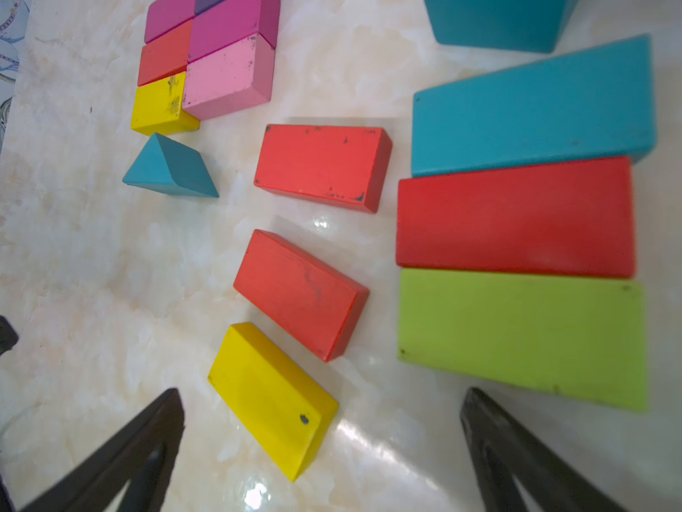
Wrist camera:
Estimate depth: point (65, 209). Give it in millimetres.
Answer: 269 millimetres.
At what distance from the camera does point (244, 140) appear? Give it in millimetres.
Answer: 164 millimetres.
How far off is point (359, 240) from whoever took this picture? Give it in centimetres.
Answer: 12.7 centimetres.
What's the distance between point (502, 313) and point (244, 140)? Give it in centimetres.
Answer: 15.2 centimetres.
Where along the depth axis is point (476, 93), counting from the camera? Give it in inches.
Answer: 3.8 inches.
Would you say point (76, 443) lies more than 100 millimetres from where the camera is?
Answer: Yes.
